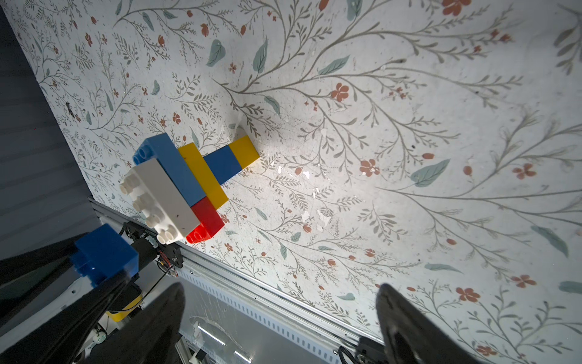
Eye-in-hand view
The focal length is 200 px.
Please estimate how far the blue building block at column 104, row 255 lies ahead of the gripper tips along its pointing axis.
2.0 cm
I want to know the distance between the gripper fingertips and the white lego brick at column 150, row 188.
12.7 cm
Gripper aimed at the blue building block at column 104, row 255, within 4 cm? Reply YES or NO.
NO
